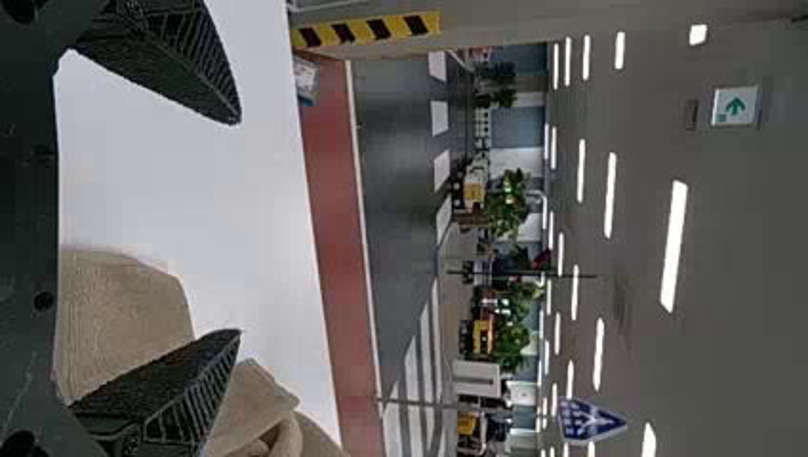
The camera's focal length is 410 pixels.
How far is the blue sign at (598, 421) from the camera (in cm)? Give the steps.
Physical span: about 49.6 cm
Edge pixels: (559, 421), (626, 421)
Span in pixels = 626 - 559 = 67 px
Depth = focal length * physical span / span in pixels = 410 * 49.6 / 67 = 303.5 cm
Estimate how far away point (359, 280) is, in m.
3.286
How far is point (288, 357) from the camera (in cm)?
59.8
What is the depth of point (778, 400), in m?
2.443
